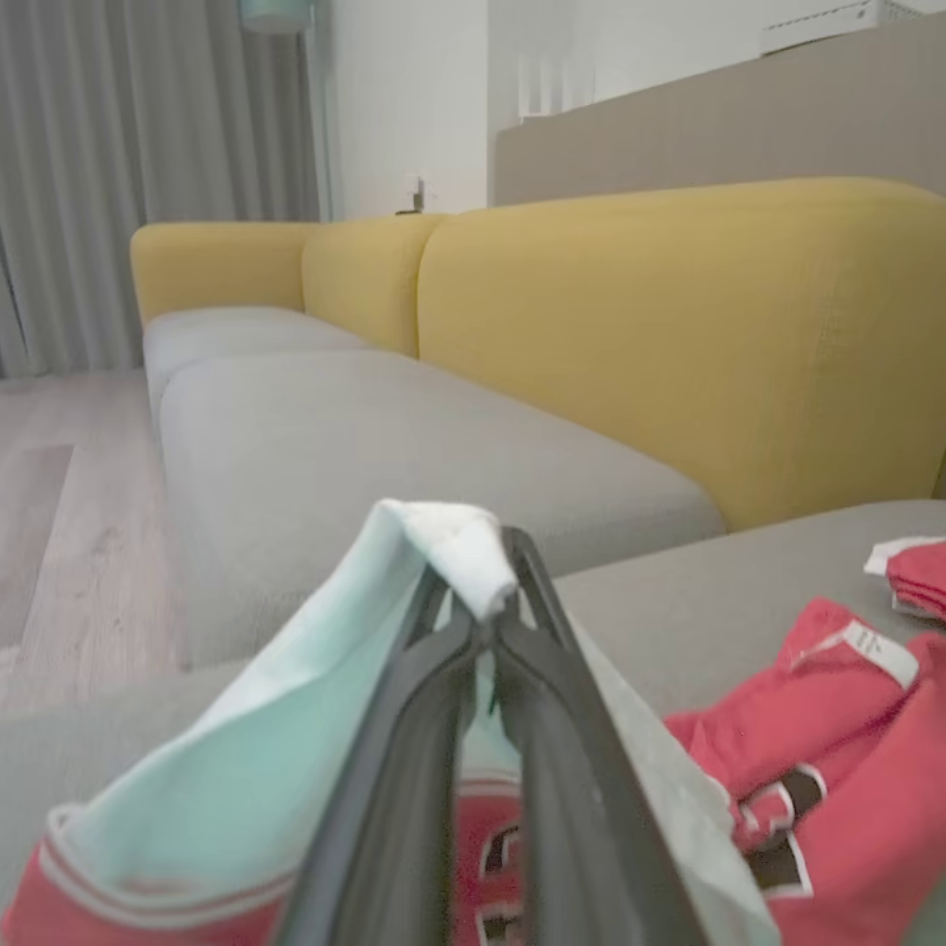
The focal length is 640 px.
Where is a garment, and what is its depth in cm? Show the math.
Position in the image: (854, 757)
Opposite edges: (766, 669), (937, 879)
Apparent size = sqrt((937 - 766)^2 + (879 - 669)^2) = 271 px
Physical size: about 10.5 cm
Distance = focal length * physical size / apparent size = 640 * 10.5 / 271 = 24.8 cm
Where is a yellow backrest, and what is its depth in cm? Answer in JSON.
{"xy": [737, 319], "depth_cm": 73.6}
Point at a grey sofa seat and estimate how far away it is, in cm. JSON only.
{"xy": [305, 435], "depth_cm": 84.0}
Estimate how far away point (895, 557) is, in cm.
39.7
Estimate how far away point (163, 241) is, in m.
2.372
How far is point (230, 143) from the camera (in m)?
3.060
